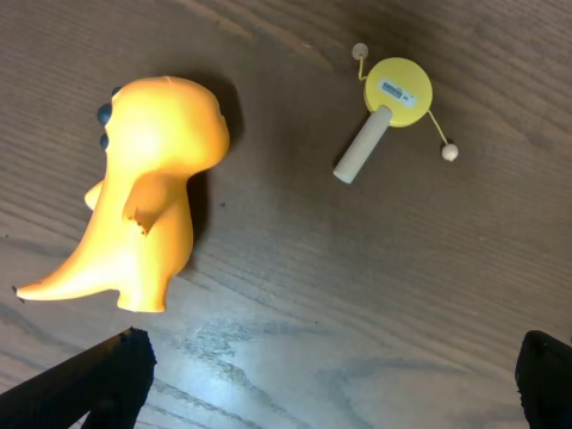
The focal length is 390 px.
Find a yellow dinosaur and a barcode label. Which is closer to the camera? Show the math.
Yellow dinosaur: at (166, 137), depth ≈ 21.4 cm
Barcode label: at (389, 87), depth ≈ 27.6 cm
Compare the depths: 21.4 < 27.6
Closer to the camera: yellow dinosaur
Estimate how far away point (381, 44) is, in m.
0.29
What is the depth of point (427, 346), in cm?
28.6
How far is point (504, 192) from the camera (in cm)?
29.5
